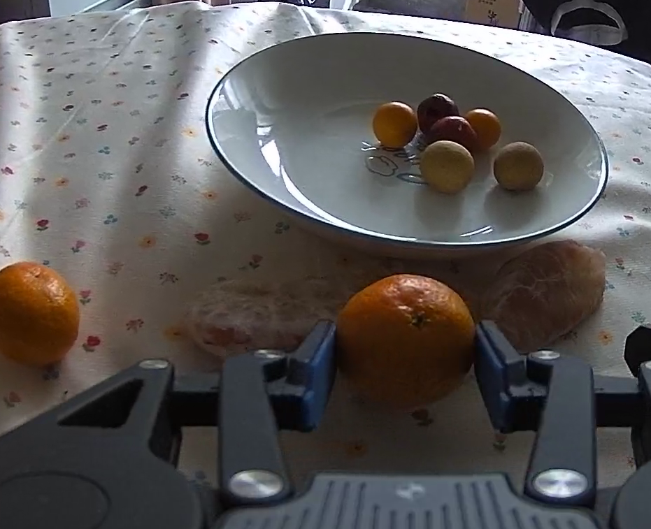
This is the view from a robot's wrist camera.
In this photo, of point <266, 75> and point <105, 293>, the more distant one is point <266, 75>.
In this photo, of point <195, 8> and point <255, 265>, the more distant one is point <195, 8>.
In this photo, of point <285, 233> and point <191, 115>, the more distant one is point <191, 115>.
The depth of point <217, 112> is 24.5 cm.
